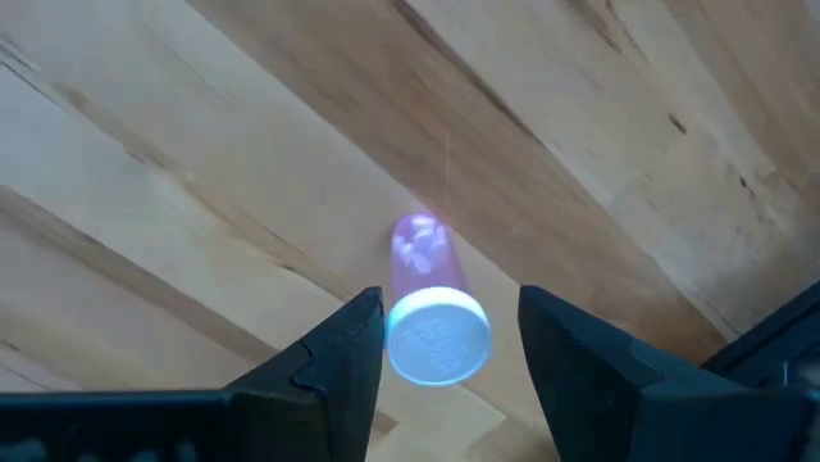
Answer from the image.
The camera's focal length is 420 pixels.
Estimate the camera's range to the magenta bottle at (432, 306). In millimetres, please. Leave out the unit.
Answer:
97
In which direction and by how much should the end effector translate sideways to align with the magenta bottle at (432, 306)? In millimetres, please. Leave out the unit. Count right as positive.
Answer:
-7
